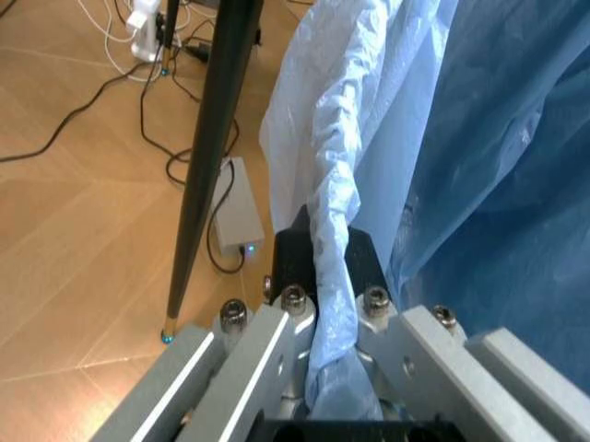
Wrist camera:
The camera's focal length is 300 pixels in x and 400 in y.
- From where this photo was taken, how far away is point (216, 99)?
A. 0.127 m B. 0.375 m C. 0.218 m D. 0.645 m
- B.
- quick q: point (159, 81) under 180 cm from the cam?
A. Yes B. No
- A.
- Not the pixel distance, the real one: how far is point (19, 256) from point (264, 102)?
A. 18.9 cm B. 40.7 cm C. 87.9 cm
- C.
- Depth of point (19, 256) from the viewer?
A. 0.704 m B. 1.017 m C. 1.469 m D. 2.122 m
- A.
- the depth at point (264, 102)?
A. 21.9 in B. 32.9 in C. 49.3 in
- C.
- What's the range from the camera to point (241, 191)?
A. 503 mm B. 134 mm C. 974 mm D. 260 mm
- C.
